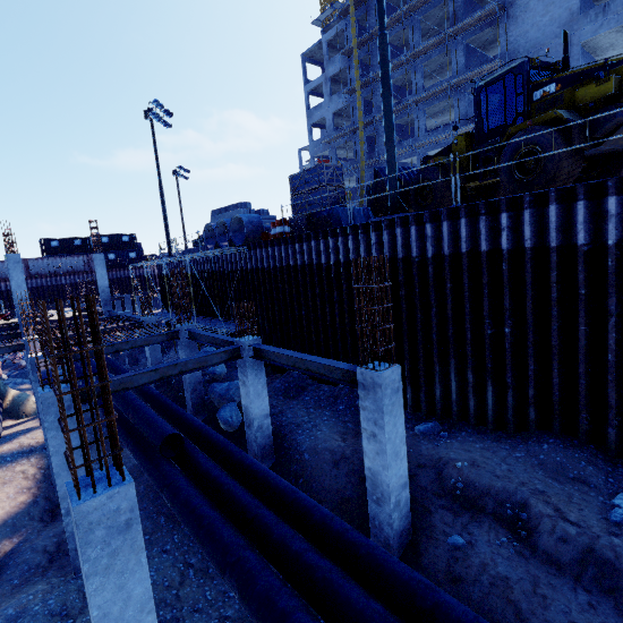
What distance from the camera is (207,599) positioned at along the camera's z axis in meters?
8.17

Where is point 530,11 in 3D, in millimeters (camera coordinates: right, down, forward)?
(16226, -22343, 27204)

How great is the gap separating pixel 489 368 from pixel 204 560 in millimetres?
8850

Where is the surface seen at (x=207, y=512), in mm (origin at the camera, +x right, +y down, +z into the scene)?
(-2208, 4223, 7657)

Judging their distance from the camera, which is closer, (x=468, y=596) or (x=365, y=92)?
(x=468, y=596)

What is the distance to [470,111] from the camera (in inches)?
1303

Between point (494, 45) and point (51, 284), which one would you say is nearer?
point (494, 45)

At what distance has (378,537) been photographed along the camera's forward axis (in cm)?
771

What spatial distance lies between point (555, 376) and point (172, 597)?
1002cm

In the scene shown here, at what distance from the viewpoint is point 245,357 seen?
35.2ft

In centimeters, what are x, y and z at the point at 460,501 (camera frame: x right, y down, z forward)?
(324, 416, 829)

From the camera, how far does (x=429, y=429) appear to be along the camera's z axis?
35.0ft

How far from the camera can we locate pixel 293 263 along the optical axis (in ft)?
50.5

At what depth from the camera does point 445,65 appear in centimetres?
3568

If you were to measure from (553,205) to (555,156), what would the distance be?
2.42 meters

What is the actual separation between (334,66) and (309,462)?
45.0 meters

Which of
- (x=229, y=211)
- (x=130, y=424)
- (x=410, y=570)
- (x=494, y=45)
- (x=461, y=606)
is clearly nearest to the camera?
(x=461, y=606)

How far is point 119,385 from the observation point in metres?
8.70

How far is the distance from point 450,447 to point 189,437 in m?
7.83

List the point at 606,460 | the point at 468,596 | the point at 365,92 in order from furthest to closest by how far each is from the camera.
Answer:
the point at 365,92, the point at 606,460, the point at 468,596

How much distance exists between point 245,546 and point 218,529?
0.75 metres

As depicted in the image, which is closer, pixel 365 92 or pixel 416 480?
pixel 416 480

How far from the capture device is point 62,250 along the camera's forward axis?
49.8 meters
